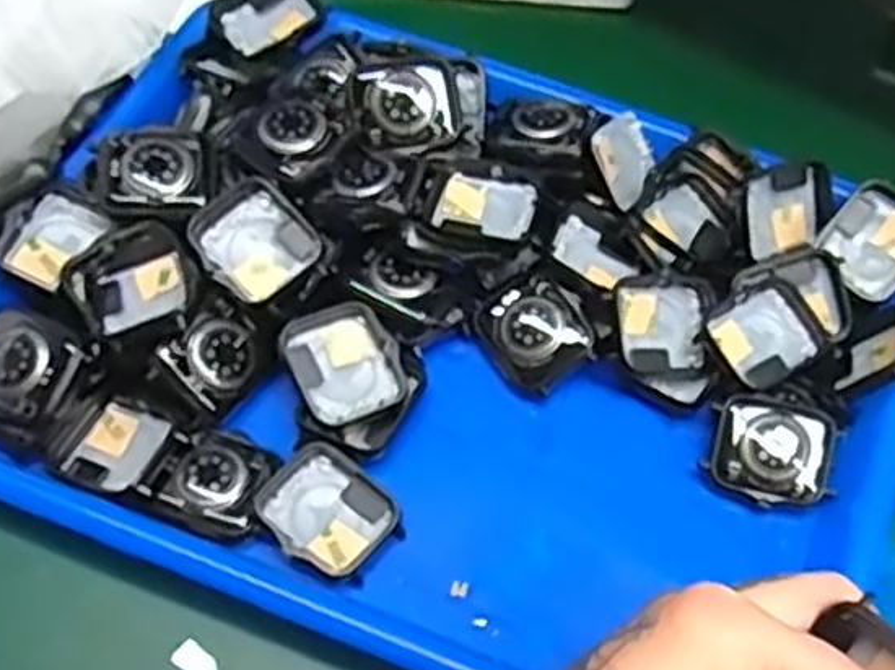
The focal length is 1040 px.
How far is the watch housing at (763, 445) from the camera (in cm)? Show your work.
Edge pixels: (706, 457), (833, 457)
Actual size ≈ 4.6 cm
Size in pixels = 833 − 706 = 127 px
Distance from the camera = focal length × actual size ÷ size in pixels = 1040 × 4.6 ÷ 127 = 37.7 cm
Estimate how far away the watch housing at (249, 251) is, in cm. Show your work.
Edge pixels: (213, 201), (295, 289)
Actual size ≈ 4.4 cm
Size in pixels = √((295 − 213)² + (289 − 201)²) = 120 px
Distance from the camera = focal length × actual size ÷ size in pixels = 1040 × 4.4 ÷ 120 = 38.1 cm
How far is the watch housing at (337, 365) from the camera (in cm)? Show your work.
Edge pixels: (324, 309), (370, 418)
Actual size ≈ 4.3 cm
Size in pixels = √((370 − 324)² + (418 − 309)²) = 118 px
Distance from the camera = focal length × actual size ÷ size in pixels = 1040 × 4.3 ÷ 118 = 37.9 cm
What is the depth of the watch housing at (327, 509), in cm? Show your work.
Edge pixels: (277, 469), (369, 559)
Actual size ≈ 4.4 cm
Size in pixels = √((369 − 277)² + (559 − 469)²) = 129 px
Distance from the camera = focal length × actual size ÷ size in pixels = 1040 × 4.4 ÷ 129 = 35.5 cm
